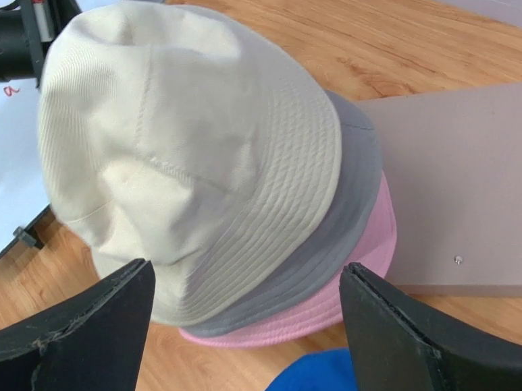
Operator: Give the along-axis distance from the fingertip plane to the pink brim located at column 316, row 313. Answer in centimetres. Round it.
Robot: 8 cm.
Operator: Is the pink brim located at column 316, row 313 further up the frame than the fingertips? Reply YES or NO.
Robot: NO.
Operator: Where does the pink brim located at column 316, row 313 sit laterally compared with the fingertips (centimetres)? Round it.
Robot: 6 cm to the right.
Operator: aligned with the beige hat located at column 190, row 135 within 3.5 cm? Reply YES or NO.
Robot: NO.
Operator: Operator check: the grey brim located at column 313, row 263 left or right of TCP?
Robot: Right.
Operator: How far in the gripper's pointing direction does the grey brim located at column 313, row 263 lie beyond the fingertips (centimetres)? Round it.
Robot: 10 cm.
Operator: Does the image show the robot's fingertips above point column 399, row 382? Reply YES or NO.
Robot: YES.
